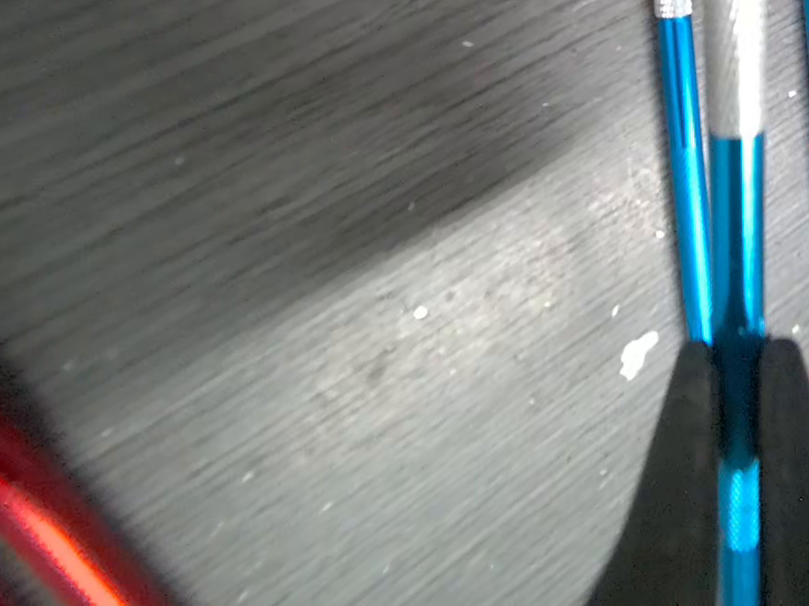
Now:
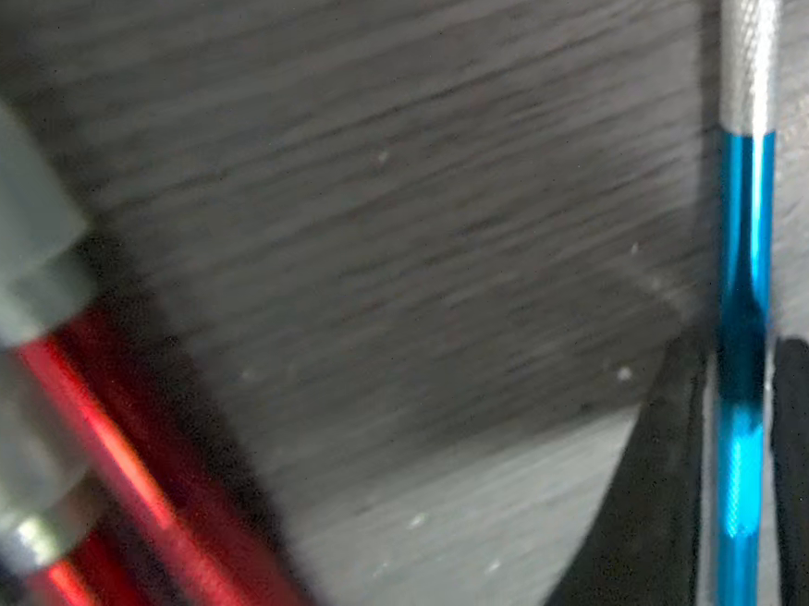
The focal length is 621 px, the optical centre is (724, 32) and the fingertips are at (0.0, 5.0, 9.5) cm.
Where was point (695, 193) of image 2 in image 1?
[456, 155]
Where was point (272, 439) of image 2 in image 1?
[99, 422]
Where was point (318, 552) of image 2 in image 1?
[155, 522]
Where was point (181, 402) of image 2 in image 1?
[7, 400]
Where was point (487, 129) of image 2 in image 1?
[270, 127]
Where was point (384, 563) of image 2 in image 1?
[220, 523]
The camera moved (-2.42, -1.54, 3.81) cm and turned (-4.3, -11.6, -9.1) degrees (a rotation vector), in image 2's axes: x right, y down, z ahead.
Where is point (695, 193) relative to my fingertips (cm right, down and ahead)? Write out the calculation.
Match in image 1: (456, 155)
Lens distortion: small
Corrected for the turn = (456, 155) rotated by (4.3, 11.6, 9.1) degrees = (585, 70)
Parallax in y = 70 - 193 = -123 px
Pixels from centre = 70 - 32 = 38 px
Depth = (focal length × move down - pixels from centre × move ahead) / parallax = (621 × (-1.54) - 38 × 3.81) / (-123) = (-956.34 - 144.78) / (-123) = -1101.12 / (-123) = 9.0 cm
Right of the camera = (x - centre x) × depth / focal length = (695 - 724) × 9.0 / 621 = -0.4 cm
Down from the camera = (y - centre y) × depth / focal length = (193 - 32) × 9.0 / 621 = 2.3 cm
Offset = (right, down, depth) - fingertips = (-0.4, 2.3, 9.0) - (0.0, 5.0, 9.5) = (-0.4, -2.7, -0.5) cm
Between the fingers? no
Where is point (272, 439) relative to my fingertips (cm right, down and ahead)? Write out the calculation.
Match in image 1: (99, 422)
Lens distortion: small
Corrected for the turn = (99, 422) rotated by (4.3, 11.6, 9.1) degrees = (289, 231)
Parallax in y = 231 - 439 = -208 px
Pixels from centre = 231 - 32 = 199 px
Depth = (focal length × move down - pixels from centre × move ahead) / parallax = (621 × (-1.54) - 199 × 3.81) / (-208) = (-956.34 - 758.19) / (-208) = -1714.53 / (-208) = 8.2 cm
Right of the camera ≈ -6.0 cm
Down from the camera ≈ 5.1 cm
Offset = (right, down, depth) - fingertips = (-6.0, 5.1, 8.2) - (0.0, 5.0, 9.5) = (-6.0, 0.1, -1.3) cm
Between the fingers? no
